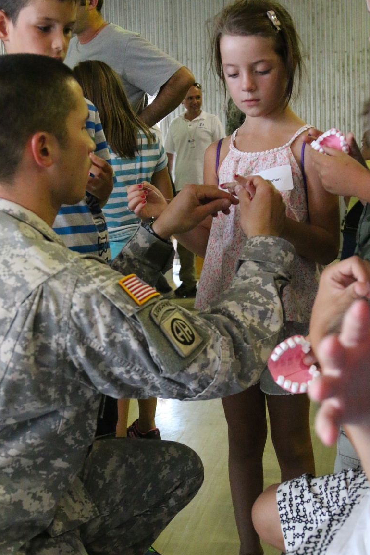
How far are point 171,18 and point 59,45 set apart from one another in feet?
25.4

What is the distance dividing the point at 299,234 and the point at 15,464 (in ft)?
2.88

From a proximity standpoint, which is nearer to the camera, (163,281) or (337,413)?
(337,413)

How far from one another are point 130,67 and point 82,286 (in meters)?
1.76

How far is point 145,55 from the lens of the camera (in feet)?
8.82

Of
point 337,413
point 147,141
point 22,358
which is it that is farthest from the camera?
point 147,141

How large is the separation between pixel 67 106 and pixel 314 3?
832 centimetres

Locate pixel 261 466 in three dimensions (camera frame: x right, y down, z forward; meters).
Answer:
(0.22, 0.54, 1.86)

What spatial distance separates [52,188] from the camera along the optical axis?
4.35 feet

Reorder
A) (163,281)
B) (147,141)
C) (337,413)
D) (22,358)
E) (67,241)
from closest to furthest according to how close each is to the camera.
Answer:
(337,413)
(22,358)
(67,241)
(163,281)
(147,141)

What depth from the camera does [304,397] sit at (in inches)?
69.0

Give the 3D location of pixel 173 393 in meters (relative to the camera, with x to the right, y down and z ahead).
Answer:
(-0.02, 0.22, 1.22)

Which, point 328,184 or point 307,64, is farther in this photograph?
point 307,64

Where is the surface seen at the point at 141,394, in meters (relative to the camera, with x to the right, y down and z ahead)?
(-0.09, 0.23, 1.27)

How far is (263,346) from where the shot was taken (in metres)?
1.29

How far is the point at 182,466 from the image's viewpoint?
1647 millimetres

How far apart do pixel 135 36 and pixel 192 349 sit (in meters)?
1.88

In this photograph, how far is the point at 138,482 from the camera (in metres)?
1.57

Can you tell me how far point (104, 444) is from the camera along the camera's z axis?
1603 mm

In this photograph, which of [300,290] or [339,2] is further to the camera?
[339,2]

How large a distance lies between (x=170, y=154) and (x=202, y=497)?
4.32 m

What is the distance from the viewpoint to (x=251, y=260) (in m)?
1.40

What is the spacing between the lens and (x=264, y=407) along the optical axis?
1.84 meters
